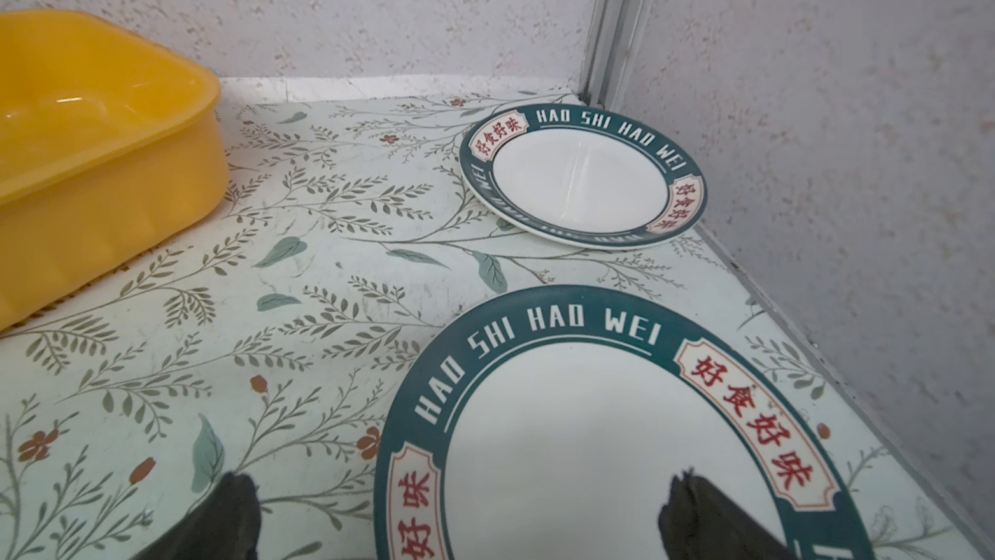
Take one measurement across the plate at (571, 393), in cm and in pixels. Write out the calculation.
True size ≈ 18.4 cm
Edges: (376, 469), (832, 464)
Size in the image = √((832 - 376)² + (469 - 464)²) = 456 px
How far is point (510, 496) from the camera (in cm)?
17.4
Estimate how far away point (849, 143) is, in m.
0.27
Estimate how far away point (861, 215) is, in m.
0.26
